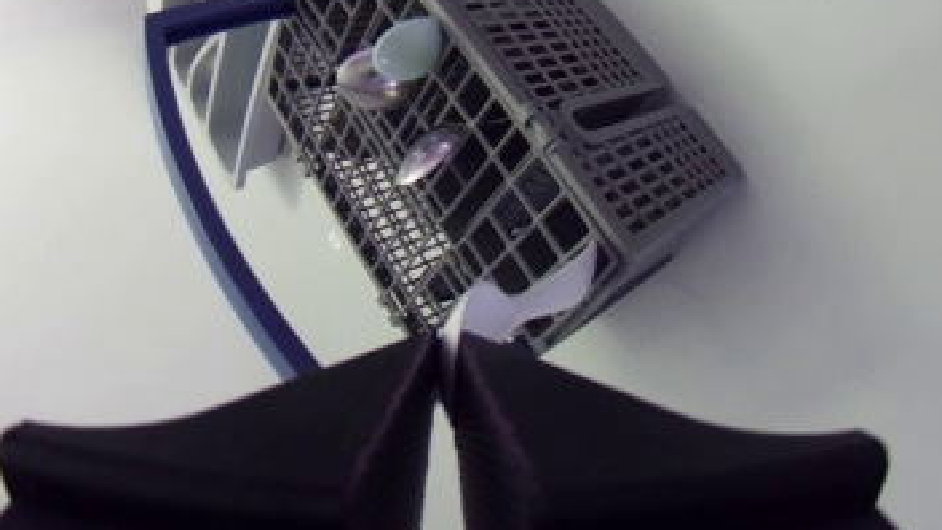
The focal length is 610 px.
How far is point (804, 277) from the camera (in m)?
0.256
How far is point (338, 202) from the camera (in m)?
0.327
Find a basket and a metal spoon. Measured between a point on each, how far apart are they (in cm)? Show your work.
Basket: pixel (590, 164), depth ≈ 21.8 cm
Metal spoon: pixel (429, 151), depth ≈ 22.7 cm
Difference across the image ≈ 5.9 cm
Depth difference = 22.7 − 21.8 = 0.9 cm
Distance = √(difference across the image² + depth difference²) = √(5.9² + 0.9²) = 6.0 cm
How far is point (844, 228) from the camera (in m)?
0.236
